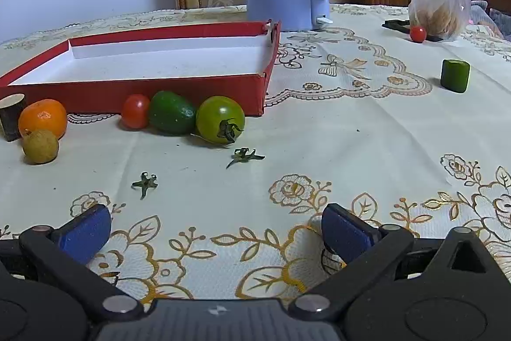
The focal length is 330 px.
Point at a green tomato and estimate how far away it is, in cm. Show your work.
Location: (219, 120)
Edge pixels: (195, 120), (245, 120)
Apparent size = 245 - 195 = 50 px
Actual size ≈ 3.4 cm
Distance = focal length * actual size / apparent size = 330 * 3.4 / 50 = 22.4 cm
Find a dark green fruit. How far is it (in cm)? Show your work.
Location: (172, 113)
Edge pixels: (168, 134), (175, 93)
Apparent size = sqrt((175 - 168)^2 + (134 - 93)^2) = 42 px
Actual size ≈ 3.1 cm
Distance = focal length * actual size / apparent size = 330 * 3.1 / 42 = 24.4 cm
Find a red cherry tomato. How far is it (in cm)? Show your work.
Location: (135, 111)
Edge pixels: (133, 130), (136, 94)
Apparent size = sqrt((136 - 133)^2 + (130 - 94)^2) = 36 px
Actual size ≈ 2.9 cm
Distance = focal length * actual size / apparent size = 330 * 2.9 / 36 = 26.6 cm
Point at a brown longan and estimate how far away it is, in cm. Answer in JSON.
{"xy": [40, 147], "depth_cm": 21.9}
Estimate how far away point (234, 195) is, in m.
0.183
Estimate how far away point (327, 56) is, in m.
0.374
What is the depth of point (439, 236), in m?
0.133
